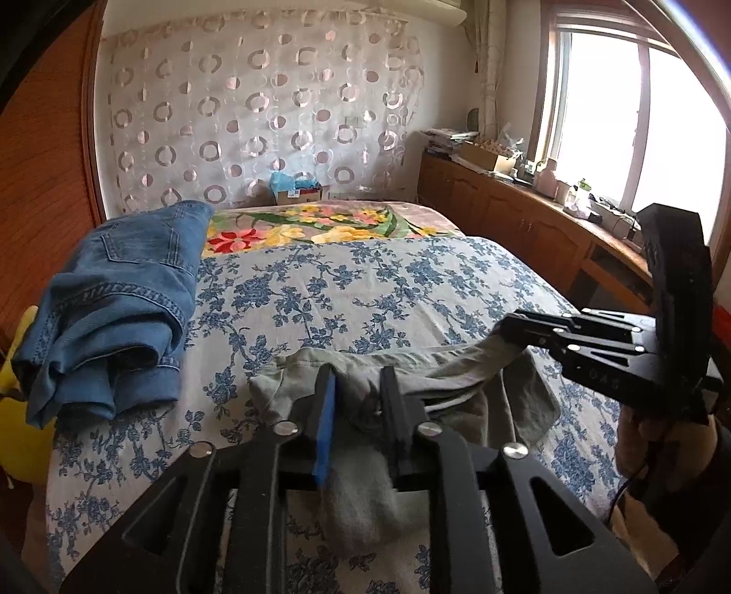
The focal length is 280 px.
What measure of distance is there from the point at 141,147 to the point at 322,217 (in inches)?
54.53

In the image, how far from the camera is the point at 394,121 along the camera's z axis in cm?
165.3

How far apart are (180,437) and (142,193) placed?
197.7 centimetres

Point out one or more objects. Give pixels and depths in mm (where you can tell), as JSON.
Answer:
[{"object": "bed", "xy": [366, 297], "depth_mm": 313}, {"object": "grey pants", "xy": [411, 389]}]

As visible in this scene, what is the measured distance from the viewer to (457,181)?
164.5 cm

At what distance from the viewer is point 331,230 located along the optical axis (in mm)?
1041

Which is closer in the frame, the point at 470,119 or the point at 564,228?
the point at 564,228

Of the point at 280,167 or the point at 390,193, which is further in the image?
the point at 390,193

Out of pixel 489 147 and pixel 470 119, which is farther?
pixel 470 119

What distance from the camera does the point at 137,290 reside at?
149mm

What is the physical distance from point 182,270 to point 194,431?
0.442 ft

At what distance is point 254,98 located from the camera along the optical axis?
50.92 inches

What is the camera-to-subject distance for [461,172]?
1.595 meters

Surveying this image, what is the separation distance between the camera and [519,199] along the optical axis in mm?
1250

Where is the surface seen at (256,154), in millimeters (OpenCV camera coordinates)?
(-654, -990, 1542)

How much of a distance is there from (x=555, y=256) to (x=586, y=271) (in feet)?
0.619

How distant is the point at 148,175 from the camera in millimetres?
1311

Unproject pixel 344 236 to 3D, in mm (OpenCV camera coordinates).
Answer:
(-53, -265, 1018)
